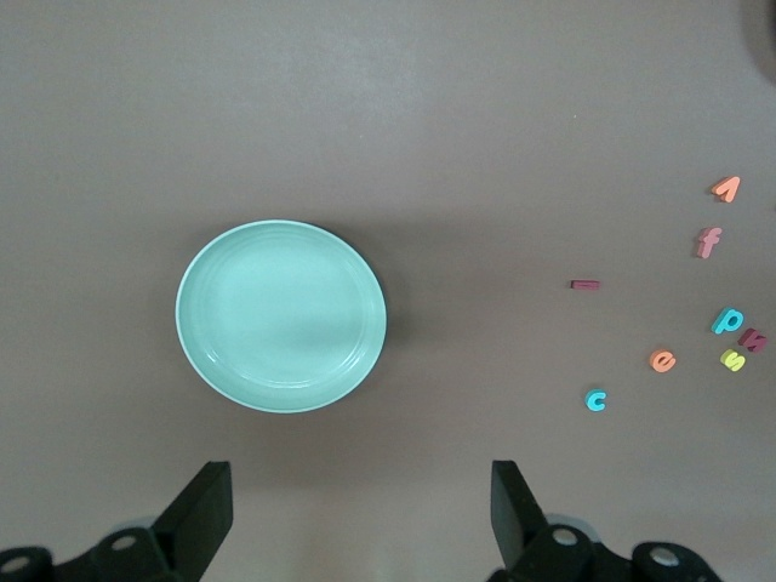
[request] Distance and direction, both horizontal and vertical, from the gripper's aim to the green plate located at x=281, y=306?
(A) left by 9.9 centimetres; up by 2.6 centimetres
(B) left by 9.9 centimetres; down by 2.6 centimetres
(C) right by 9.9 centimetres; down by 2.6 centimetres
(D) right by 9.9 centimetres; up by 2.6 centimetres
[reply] (A)
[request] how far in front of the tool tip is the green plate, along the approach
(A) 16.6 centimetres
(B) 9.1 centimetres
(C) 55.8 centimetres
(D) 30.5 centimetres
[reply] (D)
